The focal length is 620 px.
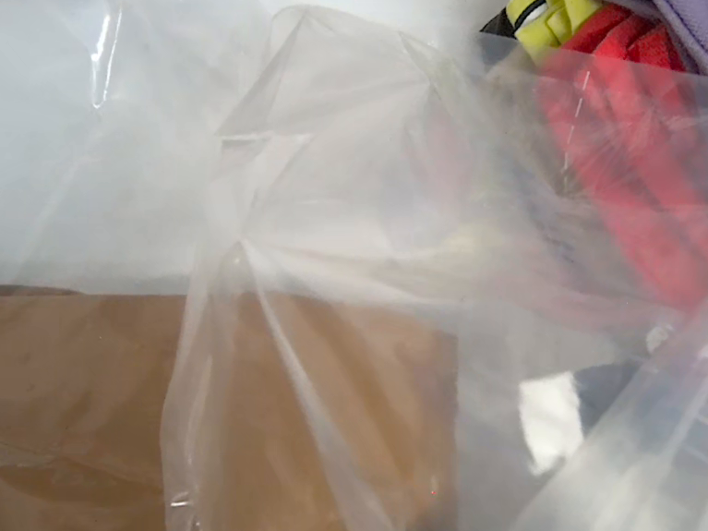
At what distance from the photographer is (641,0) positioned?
0.26 m

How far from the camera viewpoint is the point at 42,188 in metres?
0.32

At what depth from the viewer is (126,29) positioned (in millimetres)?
374

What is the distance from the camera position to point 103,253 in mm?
313

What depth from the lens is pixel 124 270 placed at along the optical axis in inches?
12.22

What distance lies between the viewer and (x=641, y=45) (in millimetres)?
264

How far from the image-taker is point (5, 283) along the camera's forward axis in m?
0.30
